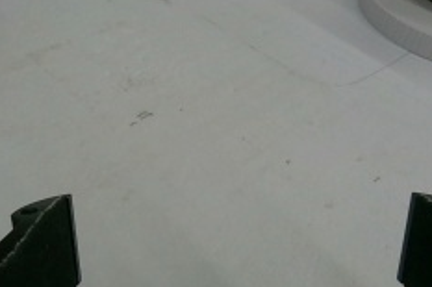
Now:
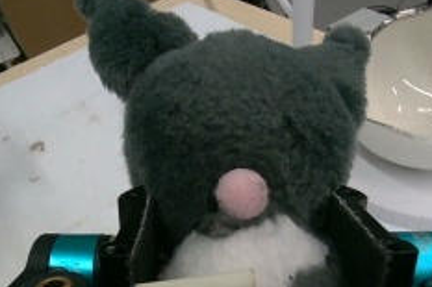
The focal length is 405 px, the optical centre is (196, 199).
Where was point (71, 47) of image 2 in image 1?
out of view
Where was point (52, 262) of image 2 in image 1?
on the gripper
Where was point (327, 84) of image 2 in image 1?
out of view
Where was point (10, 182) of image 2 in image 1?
out of view
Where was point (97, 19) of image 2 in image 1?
moved
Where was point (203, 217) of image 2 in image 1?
moved
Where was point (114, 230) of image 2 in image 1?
[108, 53]
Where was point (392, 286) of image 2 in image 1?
on the gripper
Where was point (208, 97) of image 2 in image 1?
moved
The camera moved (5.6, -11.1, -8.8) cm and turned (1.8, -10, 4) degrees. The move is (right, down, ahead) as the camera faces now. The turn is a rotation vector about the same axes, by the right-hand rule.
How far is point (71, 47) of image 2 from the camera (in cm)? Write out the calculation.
Same point in image 1: out of view, so can't triangulate
Depth ~ 64.7 cm
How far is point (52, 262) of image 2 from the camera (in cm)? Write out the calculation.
Same point in image 1: it moves with the camera, so can't triangulate
Depth ~ 7.9 cm
